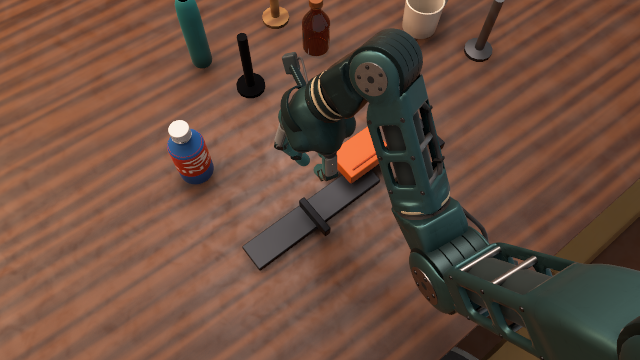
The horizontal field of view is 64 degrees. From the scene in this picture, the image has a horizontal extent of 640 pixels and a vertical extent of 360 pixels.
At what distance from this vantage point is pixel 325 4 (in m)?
1.095

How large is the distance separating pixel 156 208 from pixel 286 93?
14.98 inches

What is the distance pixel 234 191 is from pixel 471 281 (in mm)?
493

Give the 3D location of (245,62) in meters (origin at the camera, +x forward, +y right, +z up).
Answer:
(0.920, -0.133, 0.210)

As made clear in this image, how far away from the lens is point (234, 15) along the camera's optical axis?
108.0 cm

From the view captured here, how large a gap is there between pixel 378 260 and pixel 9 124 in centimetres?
72.1

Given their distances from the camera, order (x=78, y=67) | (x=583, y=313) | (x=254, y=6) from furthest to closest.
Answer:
(x=254, y=6) → (x=78, y=67) → (x=583, y=313)

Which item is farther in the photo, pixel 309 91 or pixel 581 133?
pixel 581 133

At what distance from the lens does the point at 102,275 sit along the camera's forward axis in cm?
83.3

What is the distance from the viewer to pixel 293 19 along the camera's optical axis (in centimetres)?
107.6

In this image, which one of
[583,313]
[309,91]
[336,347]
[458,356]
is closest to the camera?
[583,313]

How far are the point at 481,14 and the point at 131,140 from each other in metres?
0.752

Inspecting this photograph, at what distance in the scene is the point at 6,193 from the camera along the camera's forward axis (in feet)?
2.939

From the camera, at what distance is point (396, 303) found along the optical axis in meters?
0.816

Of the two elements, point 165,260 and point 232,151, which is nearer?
point 165,260

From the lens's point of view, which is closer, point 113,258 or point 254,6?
point 113,258

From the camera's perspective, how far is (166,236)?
2.832 feet

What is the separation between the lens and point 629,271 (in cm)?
40.4

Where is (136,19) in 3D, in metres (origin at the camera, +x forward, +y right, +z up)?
(1.073, -0.382, 0.334)

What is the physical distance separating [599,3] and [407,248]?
0.711 metres

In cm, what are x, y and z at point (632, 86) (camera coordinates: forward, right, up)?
(100.6, 61.0, 18.2)

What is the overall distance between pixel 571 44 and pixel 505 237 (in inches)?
18.20

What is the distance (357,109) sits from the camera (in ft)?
1.872
